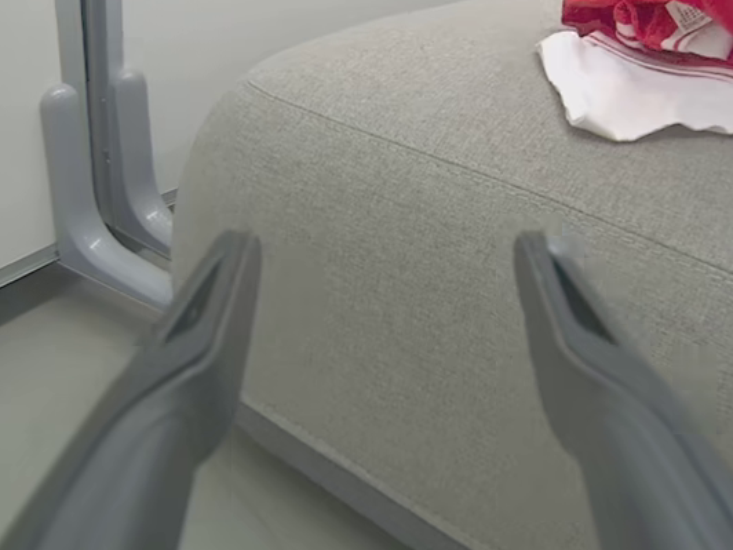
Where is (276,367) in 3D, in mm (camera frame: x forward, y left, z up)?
(459, 58, -60)

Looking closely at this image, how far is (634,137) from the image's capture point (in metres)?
0.342

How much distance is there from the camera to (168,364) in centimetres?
8.2

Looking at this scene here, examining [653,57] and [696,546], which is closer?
[696,546]

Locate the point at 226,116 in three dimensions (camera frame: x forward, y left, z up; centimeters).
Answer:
(43.9, 9.0, 10.4)

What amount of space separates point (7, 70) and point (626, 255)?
0.531m

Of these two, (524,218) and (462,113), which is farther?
(462,113)

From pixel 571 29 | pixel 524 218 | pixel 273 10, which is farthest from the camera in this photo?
pixel 273 10

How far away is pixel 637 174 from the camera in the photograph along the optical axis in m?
0.329

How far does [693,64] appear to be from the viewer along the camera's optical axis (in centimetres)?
40.7

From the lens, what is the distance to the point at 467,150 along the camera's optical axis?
1.170ft

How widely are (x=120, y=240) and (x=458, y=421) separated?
0.517 meters

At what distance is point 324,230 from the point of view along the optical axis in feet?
1.284

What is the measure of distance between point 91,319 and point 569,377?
0.725 m

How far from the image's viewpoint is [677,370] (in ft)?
0.982

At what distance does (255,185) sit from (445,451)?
7.65 inches

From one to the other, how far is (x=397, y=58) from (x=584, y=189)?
0.556 ft

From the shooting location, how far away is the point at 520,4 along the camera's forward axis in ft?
1.832

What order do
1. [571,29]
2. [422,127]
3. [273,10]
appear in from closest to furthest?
1. [422,127]
2. [571,29]
3. [273,10]

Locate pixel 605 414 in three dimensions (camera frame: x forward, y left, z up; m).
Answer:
(0.069, -0.024, -0.014)

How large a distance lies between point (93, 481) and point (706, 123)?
0.364 m

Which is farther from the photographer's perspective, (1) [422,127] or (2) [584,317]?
(1) [422,127]

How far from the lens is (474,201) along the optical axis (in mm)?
345
